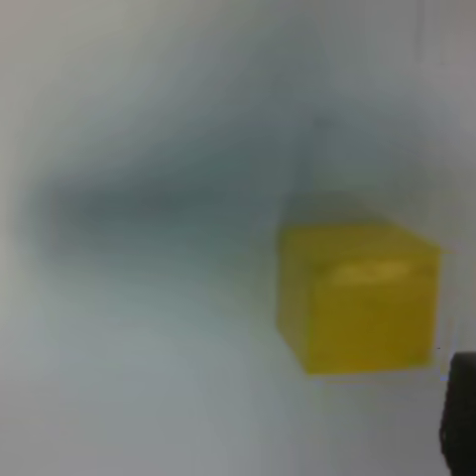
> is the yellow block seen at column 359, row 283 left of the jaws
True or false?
False
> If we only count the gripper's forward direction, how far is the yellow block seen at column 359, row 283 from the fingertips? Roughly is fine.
Around 7 cm
